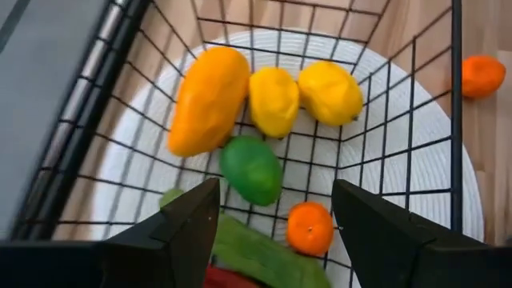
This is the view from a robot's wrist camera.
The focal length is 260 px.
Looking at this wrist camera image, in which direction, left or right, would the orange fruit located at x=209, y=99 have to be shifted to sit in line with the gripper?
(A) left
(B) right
(B) right
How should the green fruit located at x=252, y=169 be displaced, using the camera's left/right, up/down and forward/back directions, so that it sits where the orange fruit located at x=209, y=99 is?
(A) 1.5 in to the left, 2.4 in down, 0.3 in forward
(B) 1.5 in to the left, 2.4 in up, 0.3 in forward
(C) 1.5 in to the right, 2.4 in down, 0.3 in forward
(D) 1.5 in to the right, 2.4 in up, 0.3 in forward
(B) 1.5 in to the left, 2.4 in up, 0.3 in forward
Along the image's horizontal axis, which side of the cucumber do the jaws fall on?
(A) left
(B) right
(B) right
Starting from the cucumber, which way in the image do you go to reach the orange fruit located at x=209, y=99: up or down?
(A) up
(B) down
(A) up
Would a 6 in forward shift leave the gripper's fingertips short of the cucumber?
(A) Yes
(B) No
(B) No
